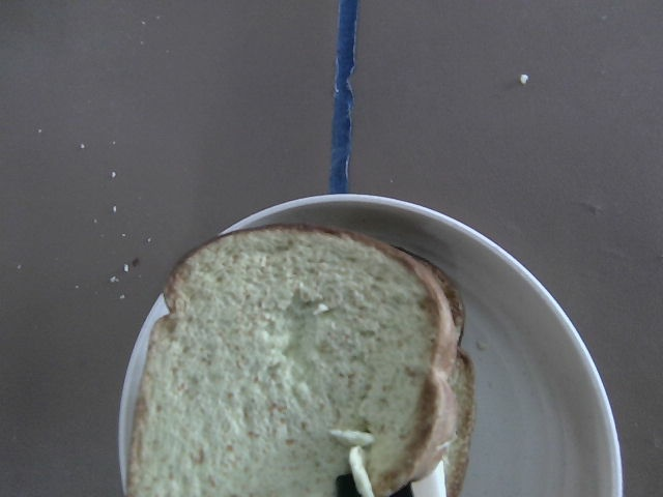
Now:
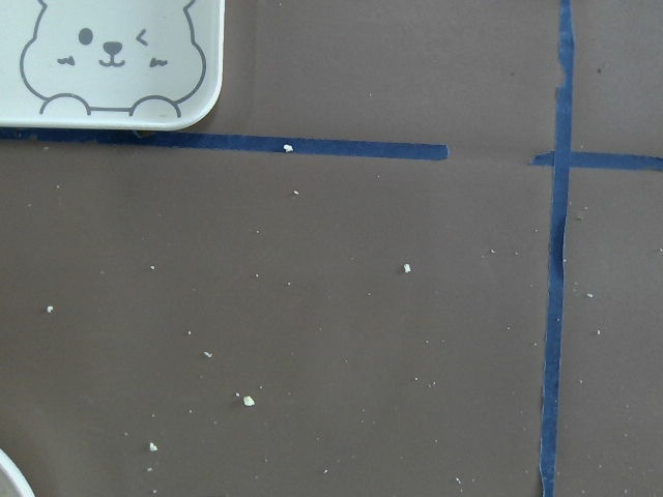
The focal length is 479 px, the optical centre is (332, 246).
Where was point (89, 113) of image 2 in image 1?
out of view
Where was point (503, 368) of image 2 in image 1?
out of view
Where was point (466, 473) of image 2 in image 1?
out of view
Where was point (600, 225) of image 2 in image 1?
out of view
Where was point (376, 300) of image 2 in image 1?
out of view
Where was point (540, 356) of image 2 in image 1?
out of view
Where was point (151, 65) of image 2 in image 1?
out of view
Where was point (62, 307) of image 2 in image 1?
[545, 76]
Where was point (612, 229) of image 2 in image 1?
out of view
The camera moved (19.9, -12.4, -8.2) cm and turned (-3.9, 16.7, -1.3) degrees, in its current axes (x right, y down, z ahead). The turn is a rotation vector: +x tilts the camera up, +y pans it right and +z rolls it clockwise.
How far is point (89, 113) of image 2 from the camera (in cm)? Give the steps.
Match in image 1: out of view, so can't triangulate
Estimated depth ≈ 29.9 cm
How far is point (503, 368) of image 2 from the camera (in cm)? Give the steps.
Match in image 1: out of view, so can't triangulate
Estimated depth ≈ 29.9 cm
